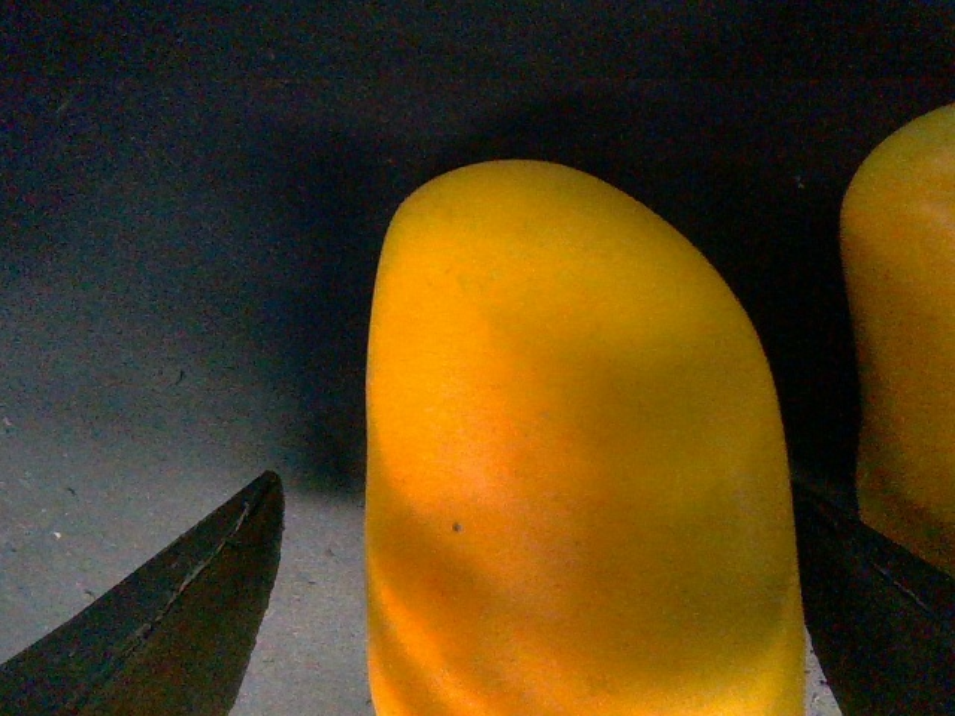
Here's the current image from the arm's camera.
Where in the image can you see a mango?

[576, 373]

